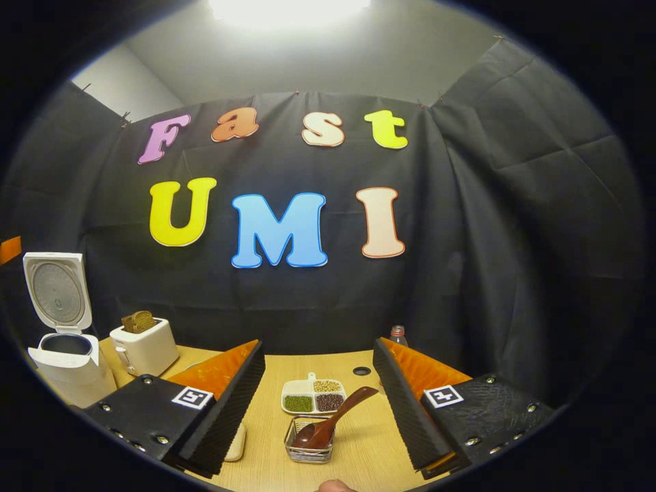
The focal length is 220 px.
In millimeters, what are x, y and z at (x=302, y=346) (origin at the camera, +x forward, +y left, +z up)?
(734, 92, -425)

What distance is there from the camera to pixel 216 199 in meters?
0.755

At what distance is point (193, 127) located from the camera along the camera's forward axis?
78.0cm

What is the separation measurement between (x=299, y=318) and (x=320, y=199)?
1.651 feet

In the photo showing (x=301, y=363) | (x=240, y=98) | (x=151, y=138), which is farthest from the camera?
(x=240, y=98)

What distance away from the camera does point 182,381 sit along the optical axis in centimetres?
6.9

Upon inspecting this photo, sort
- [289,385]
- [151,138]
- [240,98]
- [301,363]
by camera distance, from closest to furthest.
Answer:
[289,385], [301,363], [151,138], [240,98]

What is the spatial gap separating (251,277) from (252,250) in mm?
109

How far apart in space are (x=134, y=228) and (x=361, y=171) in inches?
40.11

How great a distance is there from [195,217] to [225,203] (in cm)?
13.7

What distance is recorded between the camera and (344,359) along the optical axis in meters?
0.635

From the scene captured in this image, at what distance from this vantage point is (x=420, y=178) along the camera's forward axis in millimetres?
875

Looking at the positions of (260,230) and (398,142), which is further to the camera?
(398,142)

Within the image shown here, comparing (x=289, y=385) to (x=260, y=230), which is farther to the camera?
(x=260, y=230)

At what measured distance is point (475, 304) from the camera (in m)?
0.595

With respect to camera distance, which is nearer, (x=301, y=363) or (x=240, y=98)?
(x=301, y=363)

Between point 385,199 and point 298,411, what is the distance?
84.2 cm

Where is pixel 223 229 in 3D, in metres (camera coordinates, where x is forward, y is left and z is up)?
(0.747, 0.385, 0.072)

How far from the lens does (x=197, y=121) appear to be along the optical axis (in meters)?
0.789

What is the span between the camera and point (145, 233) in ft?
2.217

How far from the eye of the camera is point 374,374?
1.700 ft

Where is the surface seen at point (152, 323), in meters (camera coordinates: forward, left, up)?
(0.454, 0.519, -0.260)

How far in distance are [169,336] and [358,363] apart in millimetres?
614
